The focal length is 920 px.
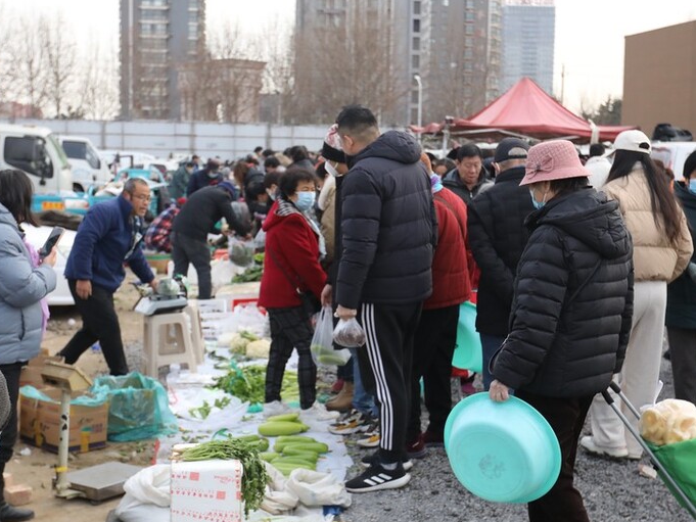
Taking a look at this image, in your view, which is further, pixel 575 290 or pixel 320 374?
pixel 320 374

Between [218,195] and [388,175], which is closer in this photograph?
[388,175]

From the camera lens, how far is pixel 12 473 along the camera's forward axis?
20.9ft

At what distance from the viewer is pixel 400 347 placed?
5.86 meters

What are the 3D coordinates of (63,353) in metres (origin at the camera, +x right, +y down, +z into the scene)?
(-2.55, 0.83, 8.21)

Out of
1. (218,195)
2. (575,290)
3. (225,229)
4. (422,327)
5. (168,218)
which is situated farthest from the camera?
(225,229)

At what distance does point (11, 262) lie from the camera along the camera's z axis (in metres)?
4.95

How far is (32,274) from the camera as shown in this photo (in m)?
5.03

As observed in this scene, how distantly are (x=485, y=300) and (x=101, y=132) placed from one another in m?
46.3

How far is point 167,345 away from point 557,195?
531 cm

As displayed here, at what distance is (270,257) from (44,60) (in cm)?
5741

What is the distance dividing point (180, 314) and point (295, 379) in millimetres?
1251

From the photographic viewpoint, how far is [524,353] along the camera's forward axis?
4.11m

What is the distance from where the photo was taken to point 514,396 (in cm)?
428

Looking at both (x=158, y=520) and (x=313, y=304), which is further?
(x=313, y=304)

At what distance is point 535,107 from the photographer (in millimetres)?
15840

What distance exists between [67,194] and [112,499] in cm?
1631

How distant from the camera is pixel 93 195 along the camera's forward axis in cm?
2169

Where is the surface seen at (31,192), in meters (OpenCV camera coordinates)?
(-1.94, -0.42, 5.61)

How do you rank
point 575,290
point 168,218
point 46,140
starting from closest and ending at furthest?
1. point 575,290
2. point 168,218
3. point 46,140

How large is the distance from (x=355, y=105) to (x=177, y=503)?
10.0ft

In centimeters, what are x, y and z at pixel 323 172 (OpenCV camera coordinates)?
(-27, -98, 1016)

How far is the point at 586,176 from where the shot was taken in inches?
170
